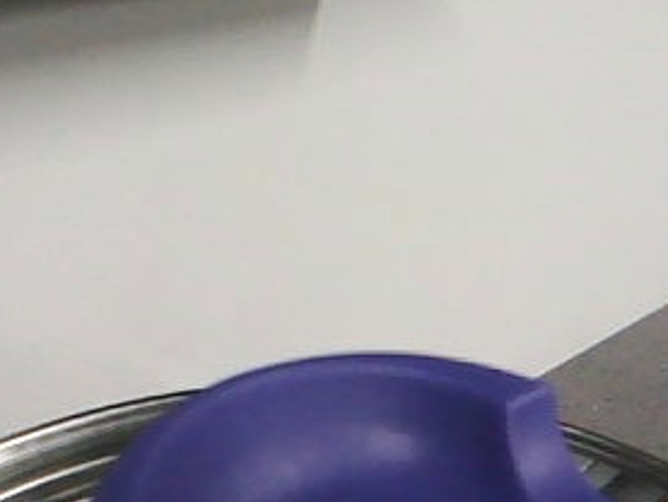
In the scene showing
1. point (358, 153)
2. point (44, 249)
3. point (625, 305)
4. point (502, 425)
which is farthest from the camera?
point (625, 305)

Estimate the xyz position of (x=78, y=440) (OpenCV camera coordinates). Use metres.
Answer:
(-0.043, 0.032, 0.205)

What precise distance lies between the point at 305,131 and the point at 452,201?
11.7 cm

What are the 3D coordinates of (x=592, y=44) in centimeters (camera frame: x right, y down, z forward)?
(14.8, -11.8, 67.4)

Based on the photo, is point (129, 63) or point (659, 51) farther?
point (659, 51)

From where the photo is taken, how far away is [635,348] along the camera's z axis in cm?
75.7

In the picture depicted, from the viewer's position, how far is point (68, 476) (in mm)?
203

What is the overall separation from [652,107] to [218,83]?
1.121 ft

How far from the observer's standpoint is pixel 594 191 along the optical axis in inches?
28.35

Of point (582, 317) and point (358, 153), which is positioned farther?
point (582, 317)

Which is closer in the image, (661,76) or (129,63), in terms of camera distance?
(129,63)

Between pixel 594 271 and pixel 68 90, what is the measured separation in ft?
1.31

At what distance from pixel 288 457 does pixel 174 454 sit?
11 millimetres

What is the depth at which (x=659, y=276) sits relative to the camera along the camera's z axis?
80.7 centimetres

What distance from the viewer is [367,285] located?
23.58 inches

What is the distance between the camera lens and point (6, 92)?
0.44m

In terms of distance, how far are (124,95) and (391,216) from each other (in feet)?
0.56

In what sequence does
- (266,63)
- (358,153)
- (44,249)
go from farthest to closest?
(358,153), (266,63), (44,249)

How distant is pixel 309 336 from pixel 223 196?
96 mm

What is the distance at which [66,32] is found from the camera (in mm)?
450

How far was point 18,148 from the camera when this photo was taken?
0.45m

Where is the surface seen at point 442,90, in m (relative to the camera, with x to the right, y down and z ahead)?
(0.055, -0.081, 0.597)

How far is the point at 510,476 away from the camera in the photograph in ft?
0.36
